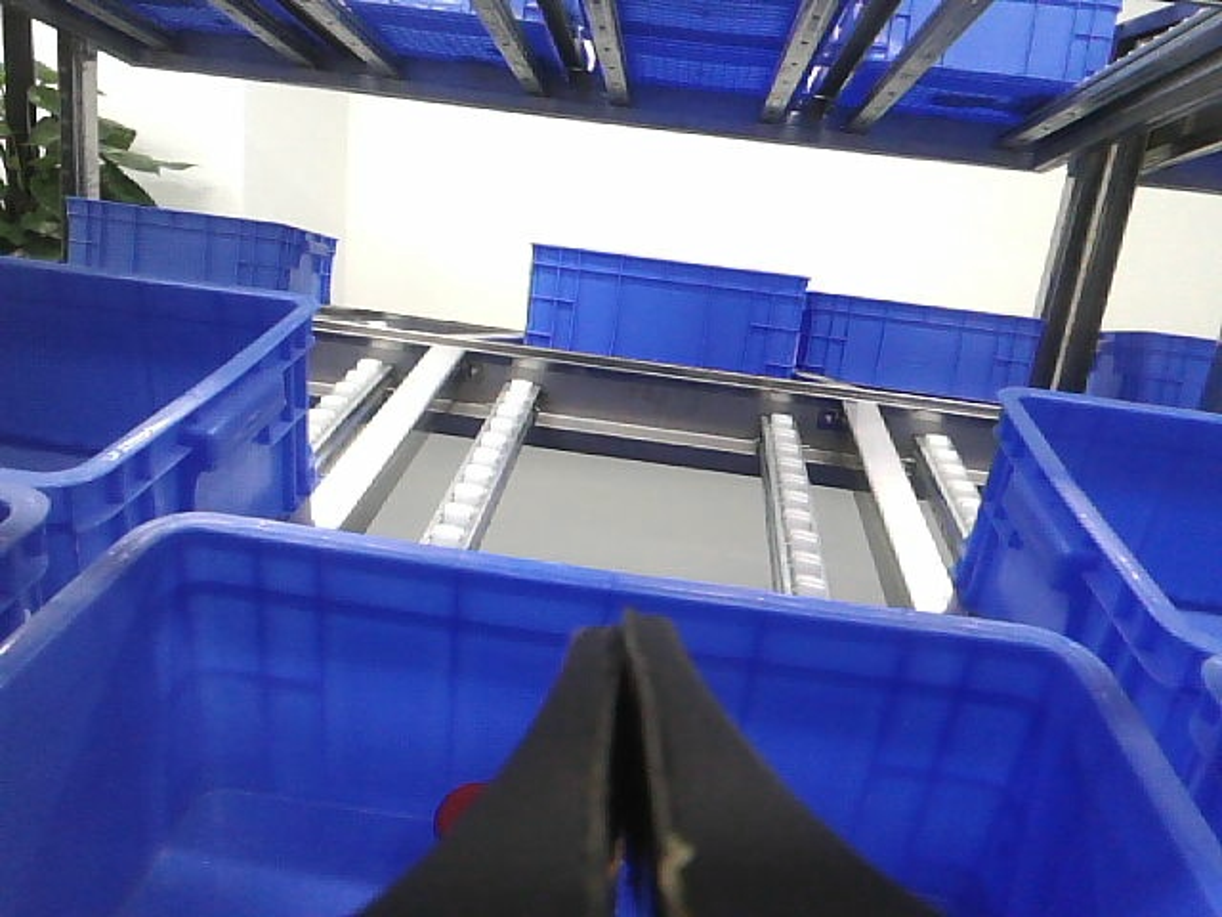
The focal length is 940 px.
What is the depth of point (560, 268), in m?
1.464
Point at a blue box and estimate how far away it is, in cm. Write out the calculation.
Location: (655, 310)
Endpoints: (529, 294), (800, 328)
Span in the image = √((800 − 529)² + (328 − 294)²) = 273 px
Actual span ≈ 42.7 cm
Distance from the camera = focal length × actual span ÷ span in the image = 940 × 42.7 ÷ 273 = 147.0 cm
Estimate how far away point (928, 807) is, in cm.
45.8
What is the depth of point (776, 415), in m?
1.095
